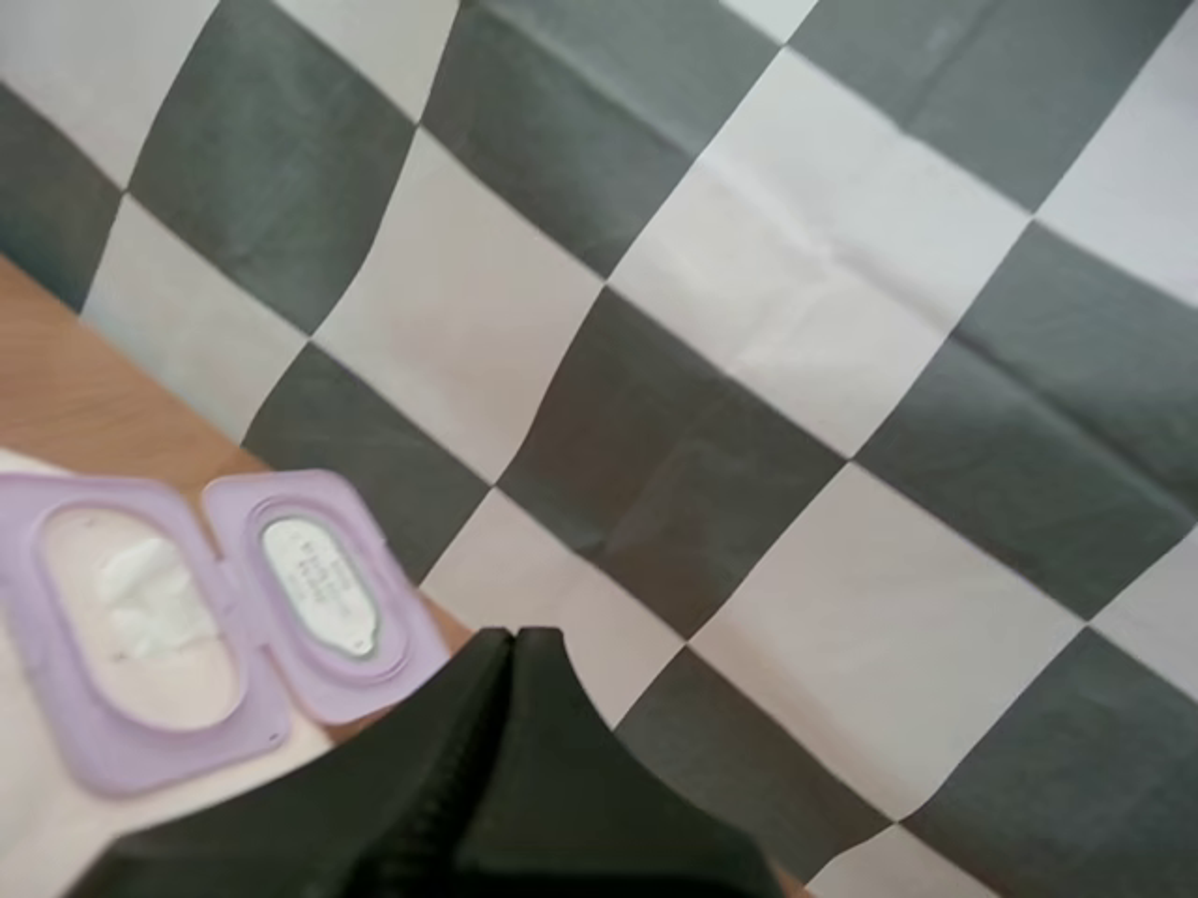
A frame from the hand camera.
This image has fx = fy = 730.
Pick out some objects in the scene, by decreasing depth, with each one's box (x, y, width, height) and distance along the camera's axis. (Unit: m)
1. checkered cloth: [0, 0, 1198, 898]; 0.370 m
2. wet wipes pack: [0, 471, 447, 324]; 0.222 m

